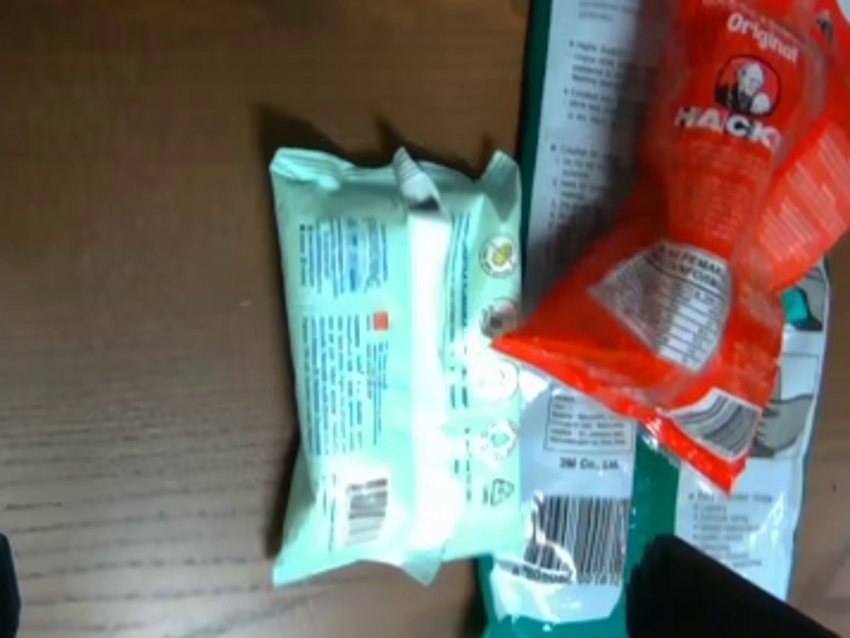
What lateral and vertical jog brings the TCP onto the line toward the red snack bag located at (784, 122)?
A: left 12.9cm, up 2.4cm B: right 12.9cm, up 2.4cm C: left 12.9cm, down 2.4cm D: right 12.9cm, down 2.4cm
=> B
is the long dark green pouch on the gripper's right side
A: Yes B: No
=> A
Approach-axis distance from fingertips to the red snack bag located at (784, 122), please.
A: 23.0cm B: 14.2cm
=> B
